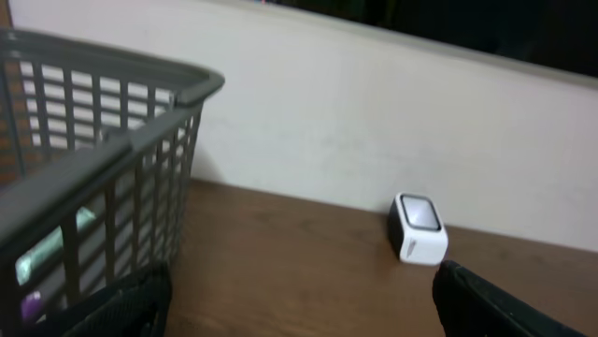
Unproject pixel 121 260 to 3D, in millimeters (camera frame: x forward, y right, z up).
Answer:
(226, -135, -69)

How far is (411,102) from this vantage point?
597mm

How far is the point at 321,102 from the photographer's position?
59.6cm

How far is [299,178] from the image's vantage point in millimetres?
665

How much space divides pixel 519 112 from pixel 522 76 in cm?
7.2

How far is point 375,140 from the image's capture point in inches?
24.80

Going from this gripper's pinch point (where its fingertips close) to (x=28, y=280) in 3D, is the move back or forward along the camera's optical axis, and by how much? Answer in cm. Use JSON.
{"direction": "forward", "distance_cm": 3.3}

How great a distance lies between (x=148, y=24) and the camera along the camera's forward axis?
0.53 meters

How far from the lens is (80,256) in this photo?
16.9 centimetres

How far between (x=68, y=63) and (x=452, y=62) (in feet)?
1.99

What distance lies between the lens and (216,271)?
0.45m

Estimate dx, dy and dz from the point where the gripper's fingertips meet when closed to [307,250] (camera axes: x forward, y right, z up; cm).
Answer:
(43.7, 1.2, -10.9)

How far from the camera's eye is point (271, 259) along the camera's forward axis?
0.49 m

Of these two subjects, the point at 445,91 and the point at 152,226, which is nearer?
the point at 152,226

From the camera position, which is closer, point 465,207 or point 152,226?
point 152,226

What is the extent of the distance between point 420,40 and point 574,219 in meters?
0.58

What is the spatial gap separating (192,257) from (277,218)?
0.611 feet

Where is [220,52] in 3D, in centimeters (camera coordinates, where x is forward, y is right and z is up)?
(55.5, -14.9, 21.2)

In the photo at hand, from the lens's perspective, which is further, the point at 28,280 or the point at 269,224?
the point at 269,224

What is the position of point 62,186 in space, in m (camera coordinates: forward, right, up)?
(0.116, -0.092, -0.007)

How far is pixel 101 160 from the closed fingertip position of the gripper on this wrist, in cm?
10.9

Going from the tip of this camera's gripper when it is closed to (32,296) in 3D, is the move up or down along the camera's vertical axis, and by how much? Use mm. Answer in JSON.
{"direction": "down", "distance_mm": 25}

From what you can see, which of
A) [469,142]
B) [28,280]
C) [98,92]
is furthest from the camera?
[469,142]

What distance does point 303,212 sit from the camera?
63.7cm

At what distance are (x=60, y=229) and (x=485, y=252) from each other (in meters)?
0.73

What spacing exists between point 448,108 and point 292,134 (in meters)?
0.31

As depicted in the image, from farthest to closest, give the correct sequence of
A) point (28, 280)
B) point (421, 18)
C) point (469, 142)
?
point (469, 142)
point (421, 18)
point (28, 280)
